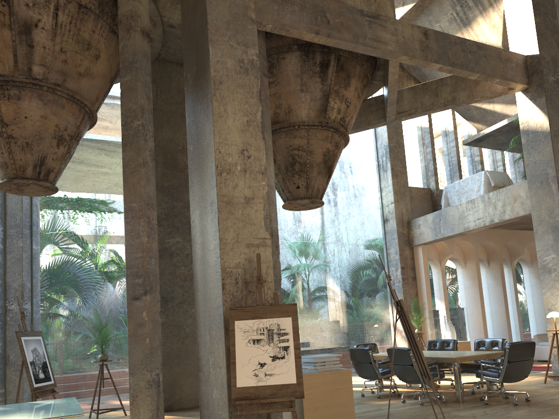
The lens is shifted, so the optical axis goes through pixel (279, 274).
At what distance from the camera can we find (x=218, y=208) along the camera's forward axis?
5275 millimetres

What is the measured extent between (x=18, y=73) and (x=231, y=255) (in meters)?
4.10

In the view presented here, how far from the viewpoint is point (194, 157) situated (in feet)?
20.0

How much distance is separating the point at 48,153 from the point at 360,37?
512 cm

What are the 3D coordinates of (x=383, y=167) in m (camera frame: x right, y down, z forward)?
(2.93, -3.02, 13.51)

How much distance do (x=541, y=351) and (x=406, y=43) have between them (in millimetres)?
8905

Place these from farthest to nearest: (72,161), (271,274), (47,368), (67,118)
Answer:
(72,161)
(47,368)
(67,118)
(271,274)

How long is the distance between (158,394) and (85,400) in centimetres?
3163

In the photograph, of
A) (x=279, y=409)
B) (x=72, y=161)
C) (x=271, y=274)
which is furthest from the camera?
(x=72, y=161)

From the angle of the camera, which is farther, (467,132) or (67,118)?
(467,132)

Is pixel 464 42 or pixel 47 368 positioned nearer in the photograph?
pixel 47 368

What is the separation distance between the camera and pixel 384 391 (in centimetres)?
905

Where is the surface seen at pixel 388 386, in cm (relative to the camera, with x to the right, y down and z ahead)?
(198, 205, 874)

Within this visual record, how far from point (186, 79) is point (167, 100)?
109 inches

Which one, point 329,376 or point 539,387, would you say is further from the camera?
point 539,387

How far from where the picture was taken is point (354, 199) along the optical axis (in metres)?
55.7

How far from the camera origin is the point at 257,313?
192 inches

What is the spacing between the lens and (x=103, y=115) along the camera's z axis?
44.7 meters

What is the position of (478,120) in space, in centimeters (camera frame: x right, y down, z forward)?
(557, -430, 1342)

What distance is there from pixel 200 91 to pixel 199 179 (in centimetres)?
105

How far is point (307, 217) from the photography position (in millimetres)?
54377

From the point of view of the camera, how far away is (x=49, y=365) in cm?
781

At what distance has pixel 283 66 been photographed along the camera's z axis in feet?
27.0
